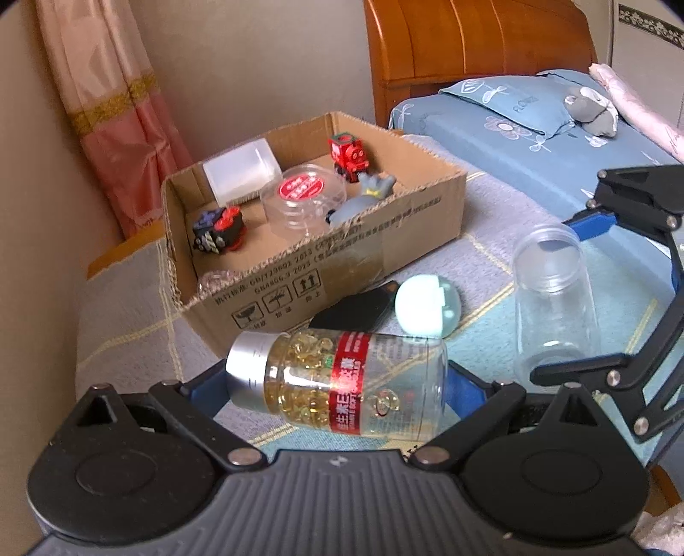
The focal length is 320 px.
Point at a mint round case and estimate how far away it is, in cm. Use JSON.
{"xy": [423, 303], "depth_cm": 23.3}
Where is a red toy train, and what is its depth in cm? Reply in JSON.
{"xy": [349, 155], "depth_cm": 33.8}
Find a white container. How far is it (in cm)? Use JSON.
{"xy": [241, 170], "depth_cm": 34.4}
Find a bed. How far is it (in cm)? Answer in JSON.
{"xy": [555, 170], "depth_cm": 58.6}
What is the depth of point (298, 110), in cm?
100.7
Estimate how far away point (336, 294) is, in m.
0.255
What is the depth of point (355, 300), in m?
0.257
